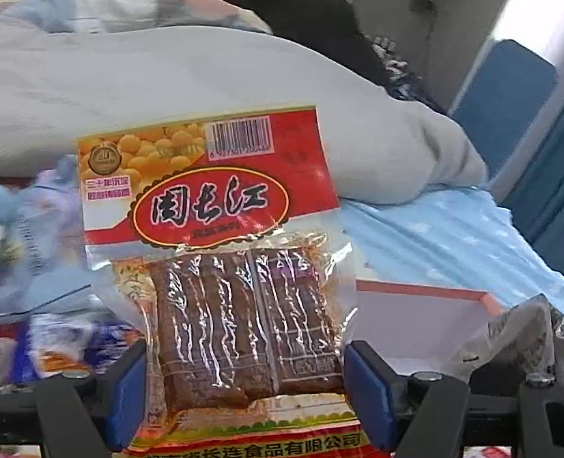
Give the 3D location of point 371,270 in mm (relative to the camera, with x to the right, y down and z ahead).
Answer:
(129, 60, 733)

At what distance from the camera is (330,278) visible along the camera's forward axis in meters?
0.17

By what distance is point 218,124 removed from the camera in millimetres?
185

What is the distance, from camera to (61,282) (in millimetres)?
468

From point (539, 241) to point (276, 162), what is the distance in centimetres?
261.5

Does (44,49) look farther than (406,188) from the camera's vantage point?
No

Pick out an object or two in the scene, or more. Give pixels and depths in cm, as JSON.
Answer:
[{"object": "grey duvet", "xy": [48, 91], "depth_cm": 65.6}]

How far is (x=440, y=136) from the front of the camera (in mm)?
1037

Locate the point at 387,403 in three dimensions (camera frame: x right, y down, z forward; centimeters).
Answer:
(2.2, 3.6, 10.2)

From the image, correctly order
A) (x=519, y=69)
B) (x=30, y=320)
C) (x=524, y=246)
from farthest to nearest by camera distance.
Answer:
(x=519, y=69), (x=524, y=246), (x=30, y=320)

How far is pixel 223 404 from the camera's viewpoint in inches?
5.46

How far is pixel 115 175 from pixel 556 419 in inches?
6.08

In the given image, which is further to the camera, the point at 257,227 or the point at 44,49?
the point at 44,49

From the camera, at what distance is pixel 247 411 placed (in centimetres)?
13.8

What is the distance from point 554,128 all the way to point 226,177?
8.727 ft

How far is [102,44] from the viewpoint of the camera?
2.816ft

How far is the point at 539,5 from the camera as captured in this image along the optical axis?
6.056 ft

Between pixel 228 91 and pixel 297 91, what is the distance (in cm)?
14.1
